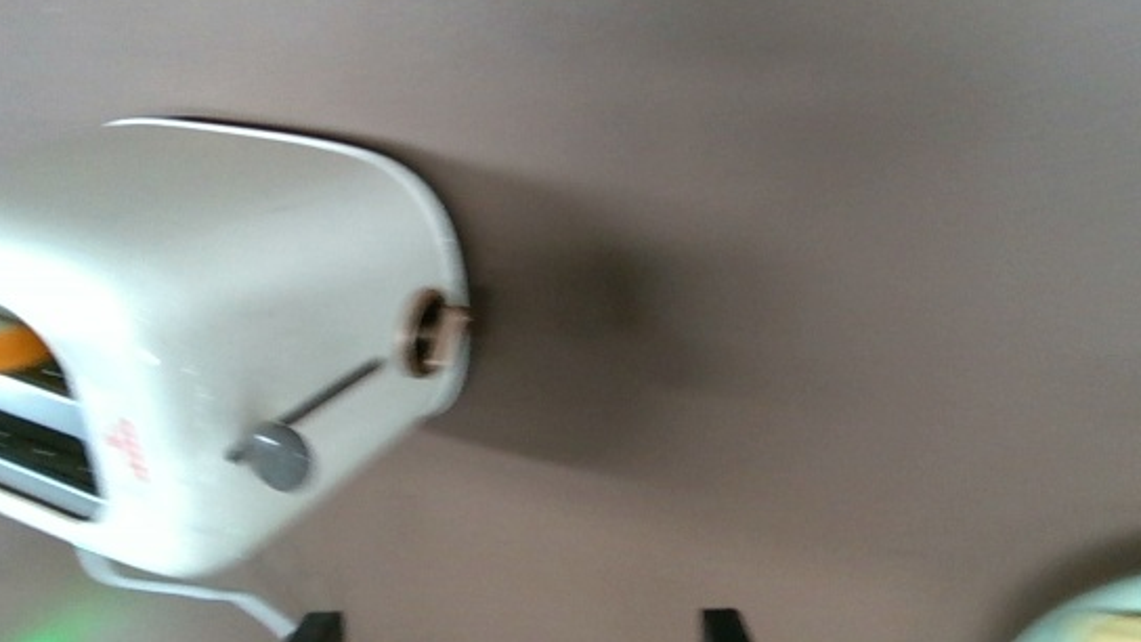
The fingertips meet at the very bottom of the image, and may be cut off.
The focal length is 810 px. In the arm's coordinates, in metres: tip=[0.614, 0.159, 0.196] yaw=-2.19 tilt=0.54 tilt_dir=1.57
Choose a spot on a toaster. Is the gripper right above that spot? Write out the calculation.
Toaster: at (196, 332)
Spot straight below the gripper: (777, 283)
Error right in the image ≈ -0.146 m
Error up in the image ≈ 0.014 m (measured parallel to the ground, though from here the point appears below the landing spot)
Image right, in the arm's axes = (cos(yaw), sin(yaw)) = (cos(-2.19), sin(-2.19)) = (-0.580, -0.814)
Image up, in the arm's axes = (-sin(yaw), cos(yaw)) = (0.814, -0.580)
Move = error right · image right + error up · image up = -0.146 · (-0.580, -0.814) + 0.014 · (0.814, -0.580) = (0.096, 0.111) m
Goal = tip + move = (0.614, 0.159) + (0.096, 0.111) = (0.710, 0.270) m
Distance to move = √(0.096² + 0.111²) = 0.147 m
Lined up (within 0.02 m)? 0.147 ≥ 0.02, so no
